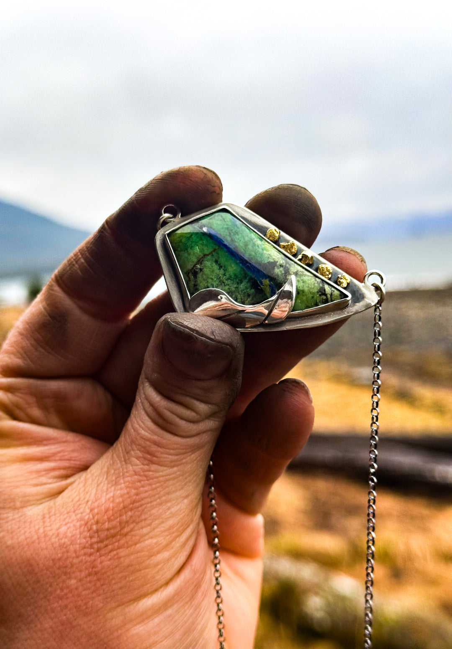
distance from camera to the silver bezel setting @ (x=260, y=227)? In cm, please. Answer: around 14.9 cm
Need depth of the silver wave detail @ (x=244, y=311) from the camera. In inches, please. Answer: around 5.5 in
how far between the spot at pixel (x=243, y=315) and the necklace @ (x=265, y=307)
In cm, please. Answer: around 0.5 cm
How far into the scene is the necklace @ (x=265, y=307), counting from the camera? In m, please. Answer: around 0.140 m
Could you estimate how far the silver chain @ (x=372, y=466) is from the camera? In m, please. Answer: around 0.150 m
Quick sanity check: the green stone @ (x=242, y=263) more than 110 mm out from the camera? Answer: yep
